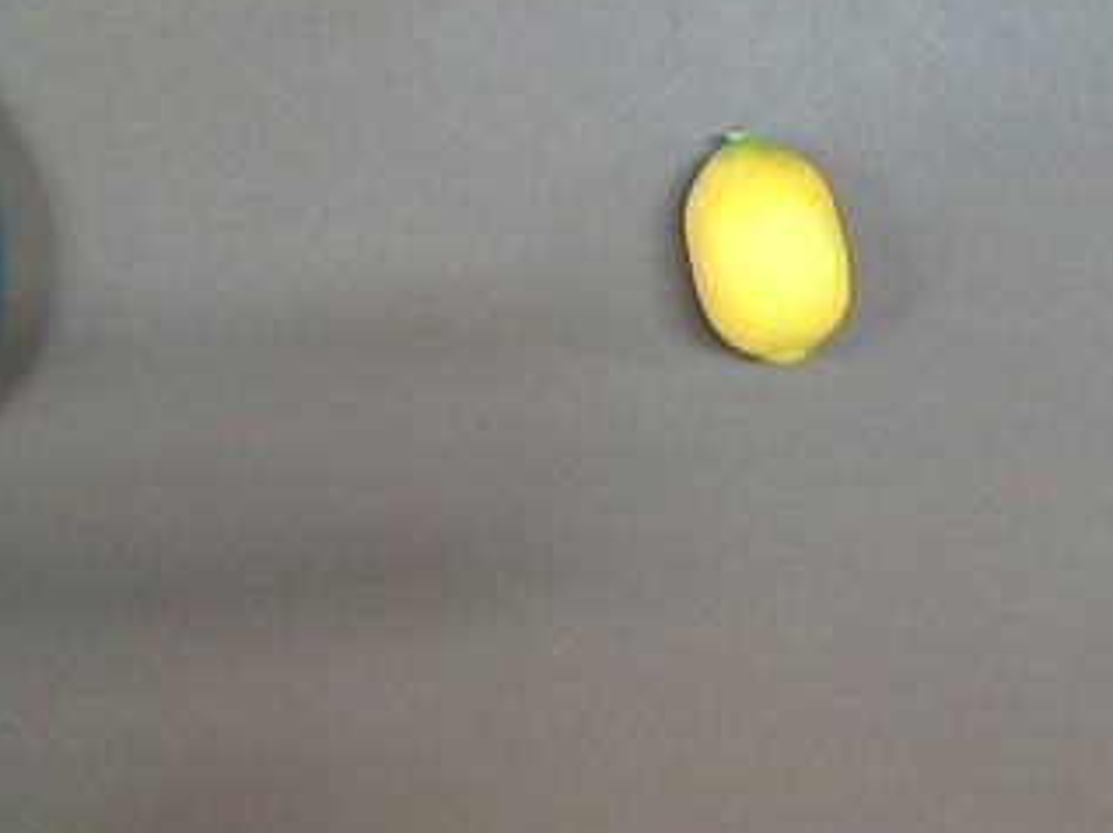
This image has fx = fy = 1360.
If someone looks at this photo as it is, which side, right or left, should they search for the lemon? right
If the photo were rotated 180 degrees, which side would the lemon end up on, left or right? left
